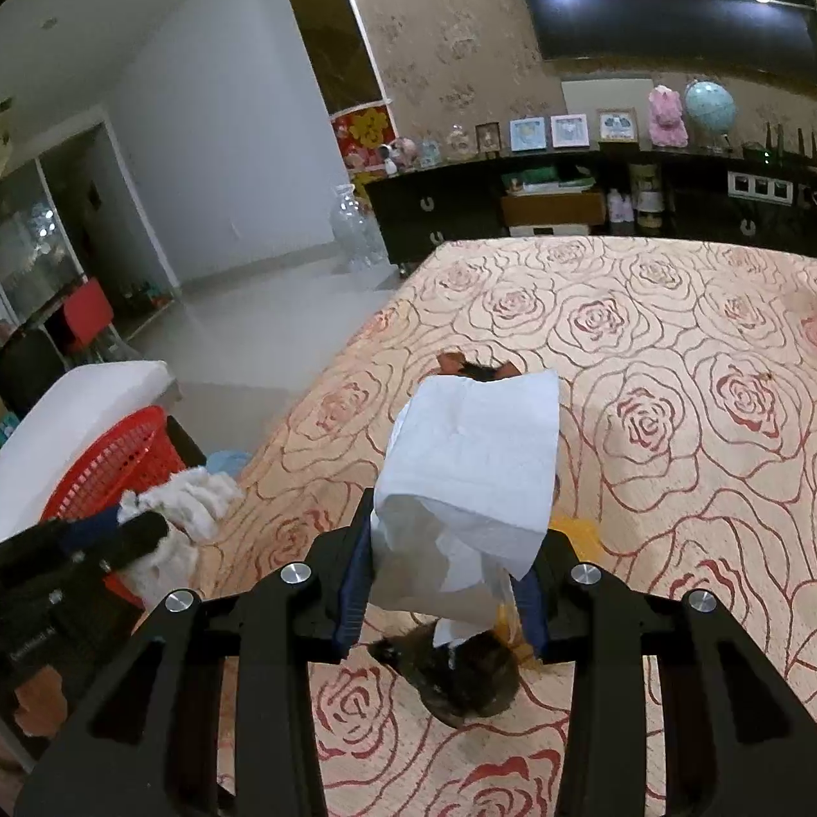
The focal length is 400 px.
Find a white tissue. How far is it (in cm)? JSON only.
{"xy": [461, 516], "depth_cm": 8.5}
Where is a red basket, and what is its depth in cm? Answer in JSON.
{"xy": [139, 467], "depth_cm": 25.3}
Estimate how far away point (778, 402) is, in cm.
22.8
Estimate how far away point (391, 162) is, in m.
1.341
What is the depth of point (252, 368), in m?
1.398
